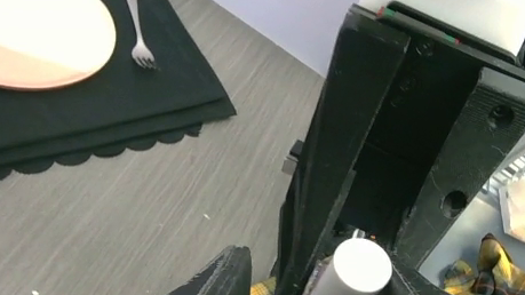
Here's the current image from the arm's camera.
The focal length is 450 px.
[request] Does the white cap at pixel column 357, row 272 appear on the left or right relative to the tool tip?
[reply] right
